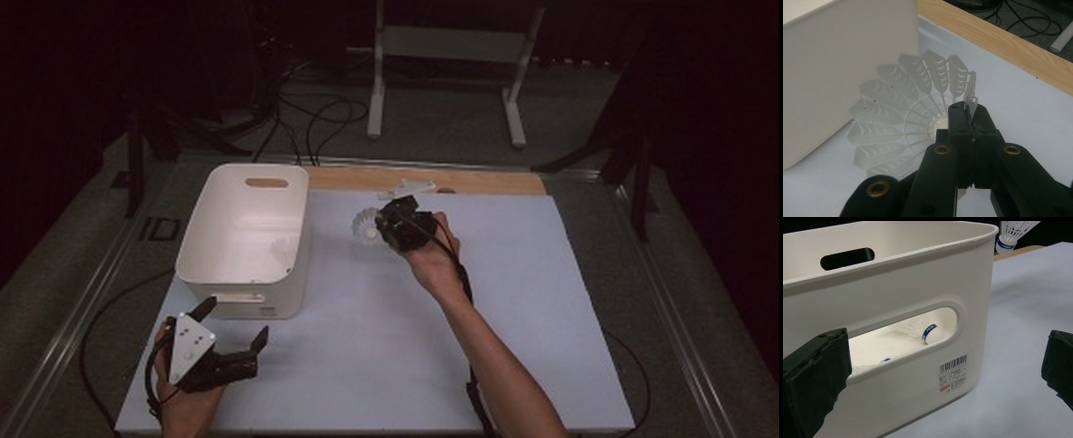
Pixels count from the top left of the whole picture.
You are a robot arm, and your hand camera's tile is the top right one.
Question: From this vantage point, how far off is the shuttlecock near (904, 118) (centimetres)? No need to be exact.
Answer: 17 centimetres

Question: From the camera, how far is the point at (1011, 82) (centimetres)? No need to be exact.
Answer: 29 centimetres

Question: Who's farther from the camera here, the point at (904, 73) or the point at (1068, 44)?
Answer: The point at (1068, 44)

Question: I need the actual distance from the point at (1002, 16) to the shuttlecock near (904, 118), not the on-screen one. Answer in centimetres. No need to be exact.
Answer: 152 centimetres

